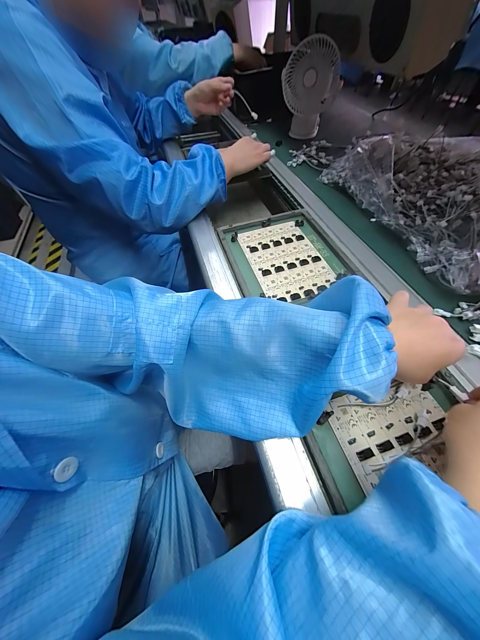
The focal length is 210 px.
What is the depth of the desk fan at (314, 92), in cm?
64.6
